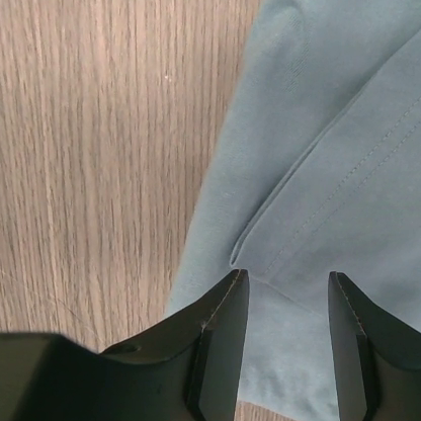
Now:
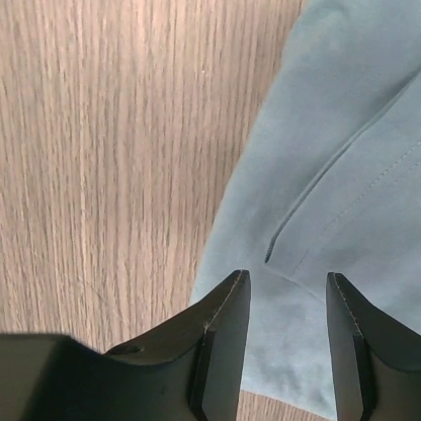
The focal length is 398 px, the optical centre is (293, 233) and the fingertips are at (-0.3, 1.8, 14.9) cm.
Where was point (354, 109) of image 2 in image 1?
[318, 107]
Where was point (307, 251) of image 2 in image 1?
[280, 254]
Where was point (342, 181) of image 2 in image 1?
[310, 182]
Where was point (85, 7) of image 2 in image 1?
[42, 17]
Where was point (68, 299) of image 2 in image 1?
[39, 318]
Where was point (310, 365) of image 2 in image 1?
[293, 371]
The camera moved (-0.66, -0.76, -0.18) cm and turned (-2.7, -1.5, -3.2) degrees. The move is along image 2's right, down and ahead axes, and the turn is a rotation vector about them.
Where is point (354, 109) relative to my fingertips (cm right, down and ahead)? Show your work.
Match in image 1: (318, 107)
Lens distortion: small
Without the rotation = (318, 107) rotated by (2.7, 1.5, 3.2) degrees = (337, 88)
Disparity in y = 88 - 109 = -21 px
Pixels from centre = 88 - 233 = -145 px
Depth = (focal length * move down - pixels from centre * move ahead) / disparity = (398 * (-0.76) - (-145) * (-0.18)) / (-21) = (-302.48 - 26.1) / (-21) = -328.58 / (-21) = 15.6 cm
Right of the camera = (x - centre x) * depth / focal length = (354 - 293) * 15.6 / 398 = 2.4 cm
Down from the camera = (y - centre y) * depth / focal length = (109 - 233) * 15.6 / 398 = -4.9 cm
From the fingertips = (right, down, depth) - fingertips = (2.4, -4.9, 15.6) - (-0.3, 1.8, 14.9) = (2.7, -6.7, 0.7) cm
Between the fingers? no
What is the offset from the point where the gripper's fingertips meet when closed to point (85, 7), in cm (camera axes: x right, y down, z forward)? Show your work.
Match in image 1: (42, 17)
Lens distortion: small
Without the rotation = (42, 17) rotated by (2.7, 1.5, 3.2) degrees = (63, -18)
Disparity in y = -18 - 7 = -25 px
Pixels from centre = -18 - 233 = -251 px
Depth = (focal length * move down - pixels from centre * move ahead) / disparity = (398 * (-0.76) - (-251) * (-0.18)) / (-25) = (-302.48 - 45.18) / (-25) = -347.66 / (-25) = 13.9 cm
Right of the camera ≈ -7.4 cm
Down from the camera ≈ -8.0 cm
From the fingertips = (right, down, depth) - fingertips = (-7.4, -8.0, 13.9) - (-0.3, 1.8, 14.9) = (-7.1, -9.8, -1.0) cm
Between the fingers? no
